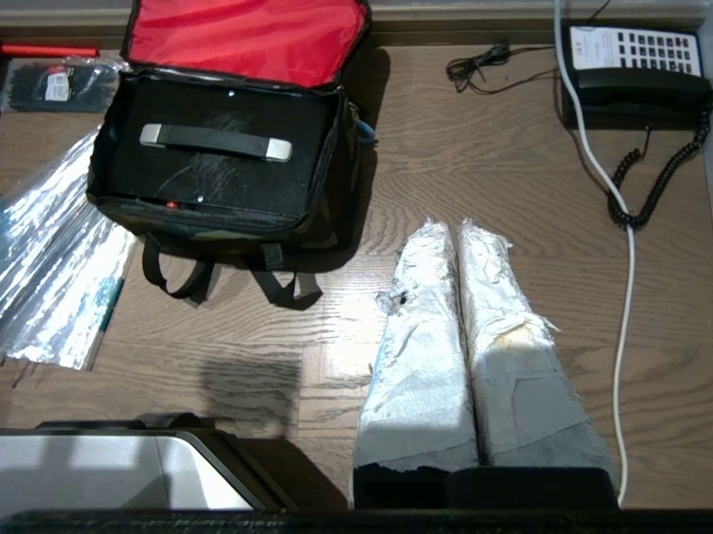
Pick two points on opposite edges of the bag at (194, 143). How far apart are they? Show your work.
Actual size ≈ 33.3 cm
Edge pixels: (98, 136), (357, 157)
Apparent size = √((357 - 98)² + (157 - 136)²) = 260 px
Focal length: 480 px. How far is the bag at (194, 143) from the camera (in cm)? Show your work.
Distance from the camera = focal length · actual size / apparent size = 480 · 33.3 / 260 = 61.5 cm
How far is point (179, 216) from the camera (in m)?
0.58
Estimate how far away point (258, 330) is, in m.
0.71
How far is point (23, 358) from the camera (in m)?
0.69
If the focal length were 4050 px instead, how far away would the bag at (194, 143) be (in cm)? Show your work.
Distance from the camera = focal length · actual size / apparent size = 4050 · 33.3 / 260 = 518.7 cm
